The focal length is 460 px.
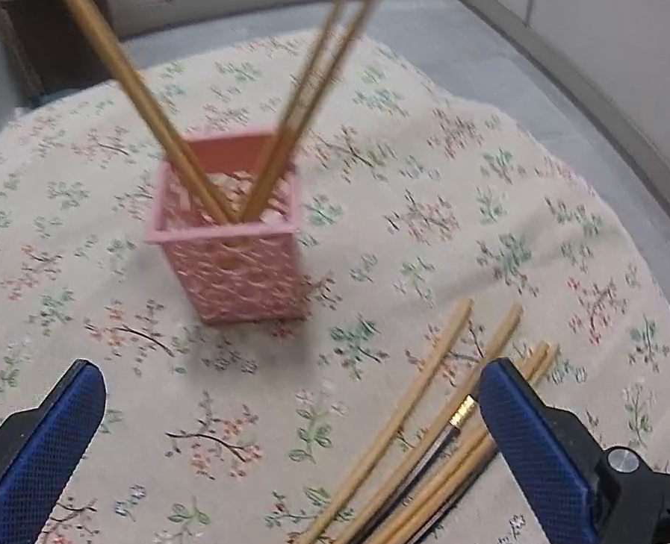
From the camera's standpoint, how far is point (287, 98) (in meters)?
0.43

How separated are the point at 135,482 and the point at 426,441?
0.17 meters

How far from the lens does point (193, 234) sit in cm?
21.4

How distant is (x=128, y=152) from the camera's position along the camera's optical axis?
0.38m

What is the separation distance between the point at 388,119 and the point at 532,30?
80.5cm

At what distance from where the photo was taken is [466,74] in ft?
3.08

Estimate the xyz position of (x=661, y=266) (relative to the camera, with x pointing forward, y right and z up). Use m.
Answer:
(0.649, 0.565, -0.003)

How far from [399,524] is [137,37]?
4.149ft

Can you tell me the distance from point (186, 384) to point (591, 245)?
0.32 meters

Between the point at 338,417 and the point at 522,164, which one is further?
the point at 522,164

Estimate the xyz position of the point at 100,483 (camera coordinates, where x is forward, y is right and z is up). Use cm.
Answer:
(23.1, -13.8, -13.1)

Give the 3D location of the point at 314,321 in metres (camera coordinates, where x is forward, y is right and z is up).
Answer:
(0.302, -0.013, -0.032)

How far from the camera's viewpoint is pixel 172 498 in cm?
23.2

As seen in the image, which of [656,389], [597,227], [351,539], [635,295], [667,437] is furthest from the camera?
[597,227]

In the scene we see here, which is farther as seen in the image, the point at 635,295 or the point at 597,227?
the point at 597,227

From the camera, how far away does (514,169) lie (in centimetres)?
38.3

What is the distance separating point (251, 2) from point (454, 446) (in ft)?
3.98

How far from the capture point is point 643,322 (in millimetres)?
293

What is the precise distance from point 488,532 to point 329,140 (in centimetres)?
32.1

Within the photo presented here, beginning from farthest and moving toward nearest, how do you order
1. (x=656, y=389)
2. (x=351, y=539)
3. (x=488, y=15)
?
1. (x=488, y=15)
2. (x=656, y=389)
3. (x=351, y=539)

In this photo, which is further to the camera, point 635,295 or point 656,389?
point 635,295

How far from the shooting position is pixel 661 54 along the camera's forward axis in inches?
23.23

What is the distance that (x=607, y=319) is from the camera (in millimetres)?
298
